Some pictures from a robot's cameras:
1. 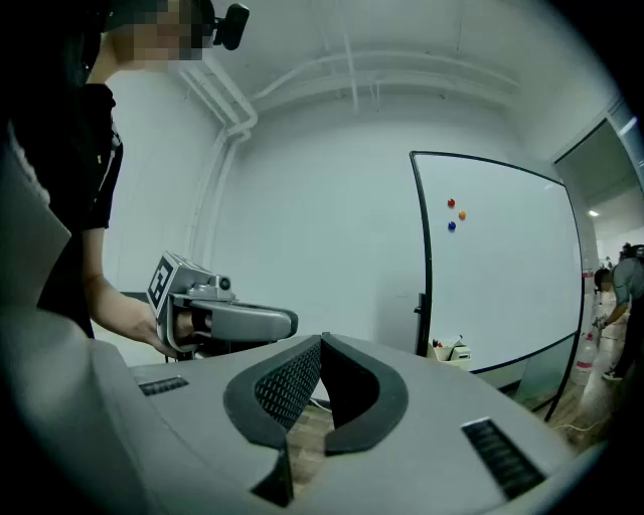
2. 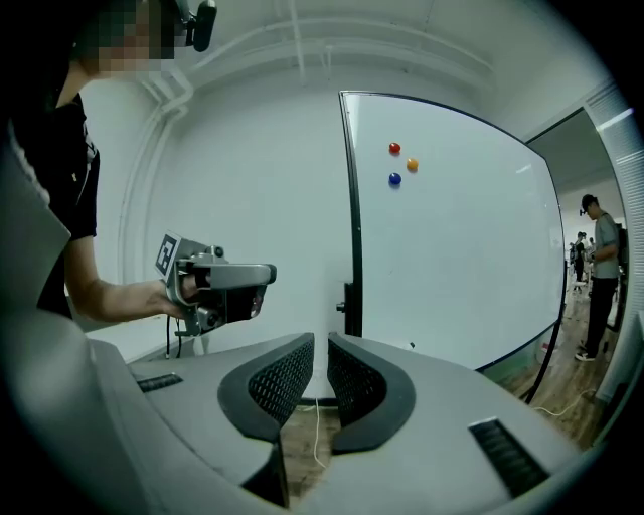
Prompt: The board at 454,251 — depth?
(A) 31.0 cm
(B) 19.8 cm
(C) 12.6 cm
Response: (A) 31.0 cm

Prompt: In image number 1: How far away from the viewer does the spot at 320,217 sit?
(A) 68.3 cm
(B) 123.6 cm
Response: (B) 123.6 cm

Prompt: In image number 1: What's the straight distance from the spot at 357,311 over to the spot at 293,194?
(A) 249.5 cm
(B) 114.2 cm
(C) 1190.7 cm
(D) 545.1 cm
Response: (B) 114.2 cm

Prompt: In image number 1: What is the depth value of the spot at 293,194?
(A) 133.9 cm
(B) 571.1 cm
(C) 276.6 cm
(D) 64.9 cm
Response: (A) 133.9 cm

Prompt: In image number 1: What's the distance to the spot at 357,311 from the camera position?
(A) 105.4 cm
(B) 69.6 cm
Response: (A) 105.4 cm

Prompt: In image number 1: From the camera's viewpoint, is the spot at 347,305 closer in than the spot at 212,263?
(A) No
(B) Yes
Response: (B) Yes

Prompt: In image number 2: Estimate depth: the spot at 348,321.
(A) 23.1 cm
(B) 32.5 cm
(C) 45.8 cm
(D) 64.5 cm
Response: (B) 32.5 cm

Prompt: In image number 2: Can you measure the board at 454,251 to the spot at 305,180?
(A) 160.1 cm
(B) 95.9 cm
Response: (B) 95.9 cm

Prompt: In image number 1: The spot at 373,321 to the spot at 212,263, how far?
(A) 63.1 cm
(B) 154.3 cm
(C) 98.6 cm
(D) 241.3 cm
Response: (B) 154.3 cm

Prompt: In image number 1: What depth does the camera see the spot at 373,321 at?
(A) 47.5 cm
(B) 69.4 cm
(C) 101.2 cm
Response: (C) 101.2 cm

